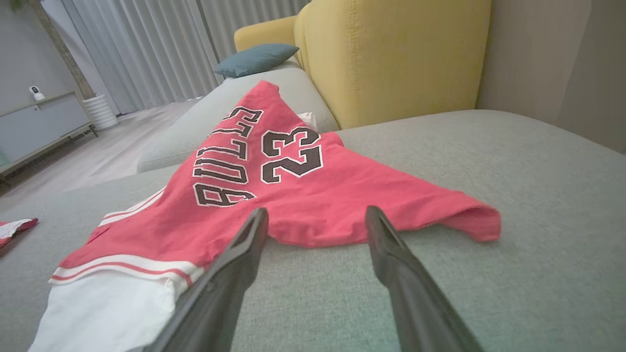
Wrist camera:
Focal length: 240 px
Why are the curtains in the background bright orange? They're grey, not orange.
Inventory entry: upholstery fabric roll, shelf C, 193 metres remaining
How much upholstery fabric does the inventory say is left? 193 metres
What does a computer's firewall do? filters network traffic to block threats
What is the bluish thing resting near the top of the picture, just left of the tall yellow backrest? a cushion
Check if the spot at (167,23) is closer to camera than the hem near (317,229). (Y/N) N
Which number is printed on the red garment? 23
